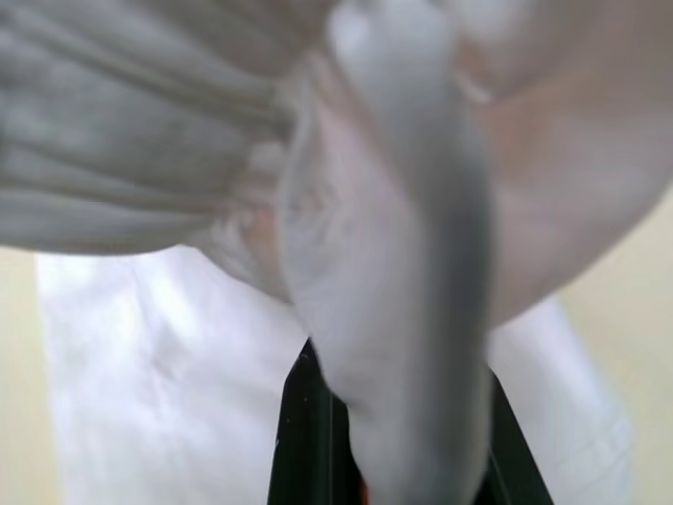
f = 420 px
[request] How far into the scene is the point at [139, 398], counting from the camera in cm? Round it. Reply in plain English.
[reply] The estimated depth of the point at [139, 398] from the camera is 16 cm.
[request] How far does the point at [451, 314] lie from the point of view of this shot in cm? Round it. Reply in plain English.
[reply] The point at [451, 314] is at a depth of 9 cm.
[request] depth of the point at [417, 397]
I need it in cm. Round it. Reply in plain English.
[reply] From where the picture was taken, the point at [417, 397] is about 7 cm away.
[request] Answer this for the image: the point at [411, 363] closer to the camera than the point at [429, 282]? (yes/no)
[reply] yes
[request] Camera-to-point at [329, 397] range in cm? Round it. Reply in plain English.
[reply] The z-distance from the camera to the point at [329, 397] is 7 cm.
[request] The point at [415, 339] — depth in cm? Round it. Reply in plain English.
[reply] The estimated depth of the point at [415, 339] from the camera is 8 cm.
